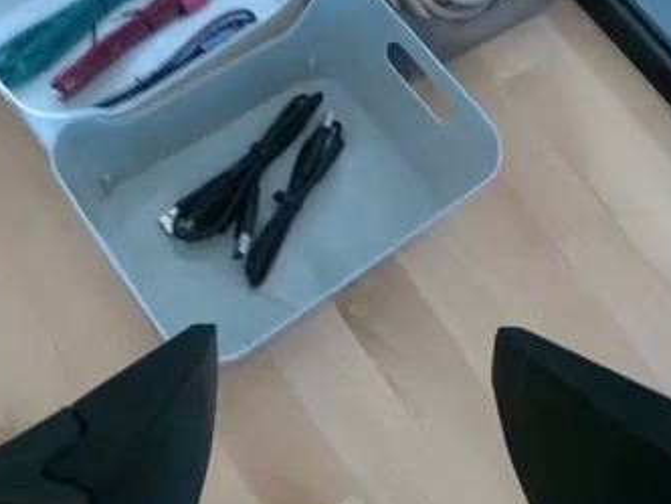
- Follow the gripper's pointing line: does it get within 40 mm of the grey bin @ [435, 185]?
= No
- Along the approach direction, how far is the grey bin @ [435, 185] past the fingertips (mm)? Just the number.
= 289
